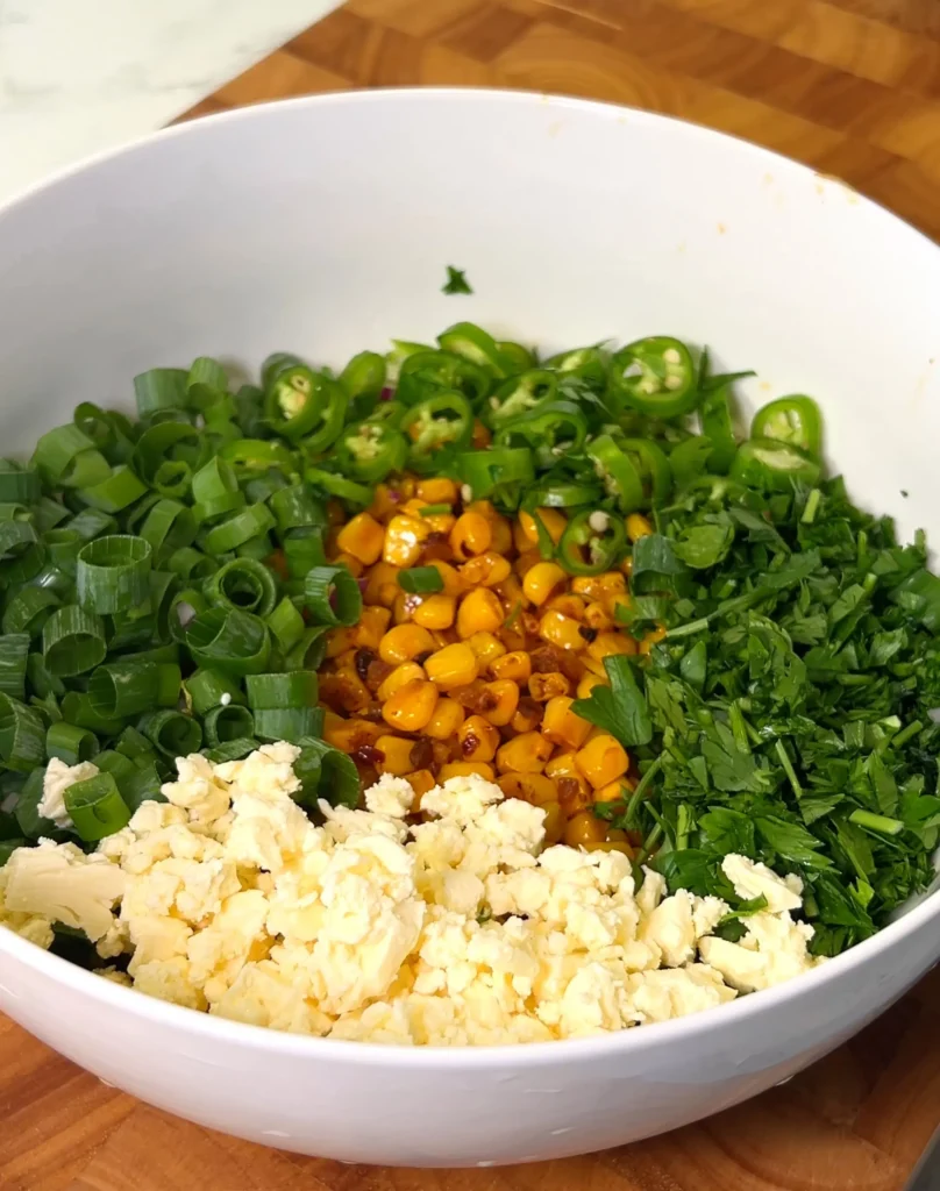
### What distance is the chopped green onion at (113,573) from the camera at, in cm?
about 35.8 centimeters

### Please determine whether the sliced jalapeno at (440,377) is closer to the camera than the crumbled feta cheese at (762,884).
nope

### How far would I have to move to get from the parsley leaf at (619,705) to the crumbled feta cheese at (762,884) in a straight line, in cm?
about 5.6 centimeters

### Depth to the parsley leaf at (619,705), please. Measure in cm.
about 36.2 centimeters

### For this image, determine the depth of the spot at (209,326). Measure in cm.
about 40.7 centimeters

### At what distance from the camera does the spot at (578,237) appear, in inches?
about 15.7 inches

